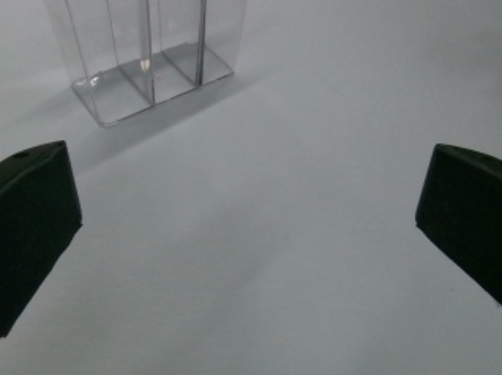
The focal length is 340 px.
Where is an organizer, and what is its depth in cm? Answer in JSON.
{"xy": [149, 46], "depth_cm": 22.1}
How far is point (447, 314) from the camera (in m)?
0.203
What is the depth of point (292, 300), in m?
0.196
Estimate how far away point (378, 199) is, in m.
0.244
